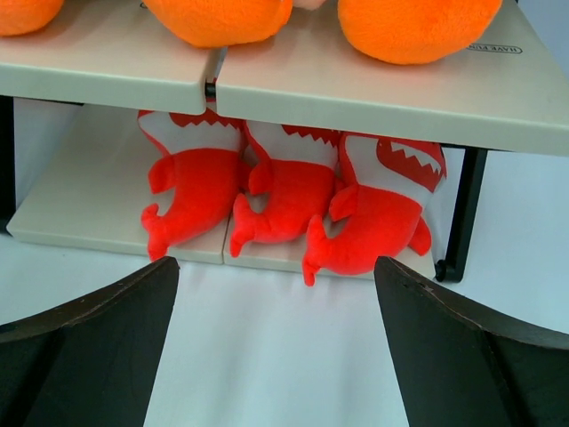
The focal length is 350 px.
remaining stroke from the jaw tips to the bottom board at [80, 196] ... 7.5 in
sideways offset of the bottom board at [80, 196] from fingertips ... 8.9 in left
